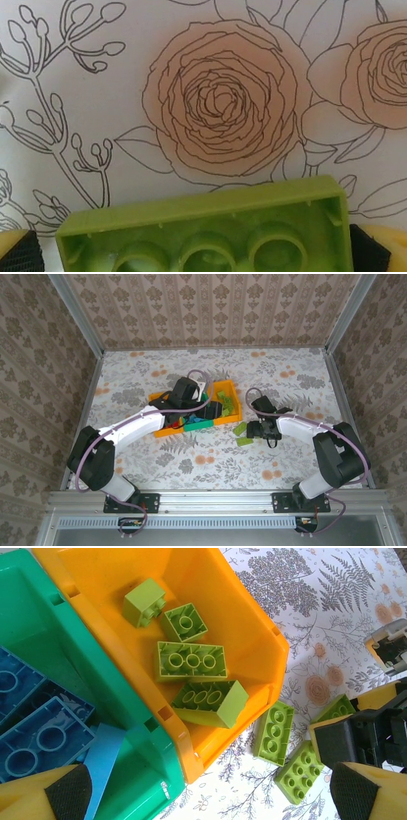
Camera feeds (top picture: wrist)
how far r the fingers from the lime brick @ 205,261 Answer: about 0.005 m
